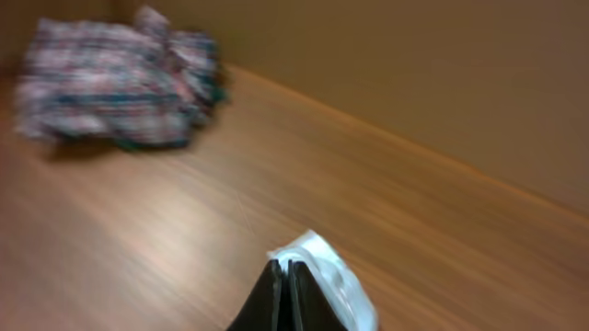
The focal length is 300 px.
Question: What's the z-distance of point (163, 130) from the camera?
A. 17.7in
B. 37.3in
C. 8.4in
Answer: A

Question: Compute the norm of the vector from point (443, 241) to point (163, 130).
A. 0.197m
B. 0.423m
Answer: B

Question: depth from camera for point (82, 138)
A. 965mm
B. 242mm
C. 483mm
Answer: C

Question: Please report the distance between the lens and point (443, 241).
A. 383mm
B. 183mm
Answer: A

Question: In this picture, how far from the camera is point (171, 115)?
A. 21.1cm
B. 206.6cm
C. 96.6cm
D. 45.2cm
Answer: D

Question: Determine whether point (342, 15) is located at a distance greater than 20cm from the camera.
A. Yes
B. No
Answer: A

